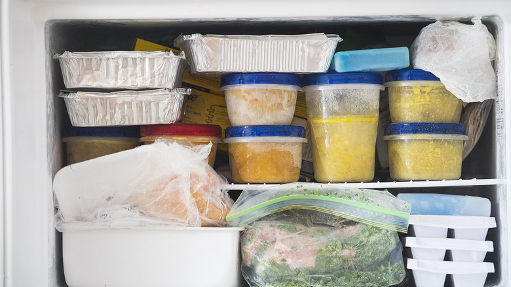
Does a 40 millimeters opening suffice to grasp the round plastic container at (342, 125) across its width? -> Nope
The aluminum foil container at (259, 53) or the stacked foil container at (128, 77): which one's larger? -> The aluminum foil container
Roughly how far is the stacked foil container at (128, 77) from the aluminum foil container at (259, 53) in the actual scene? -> Around 173 millimeters
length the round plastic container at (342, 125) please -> Around 146 millimeters
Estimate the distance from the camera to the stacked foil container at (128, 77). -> Around 873 millimeters
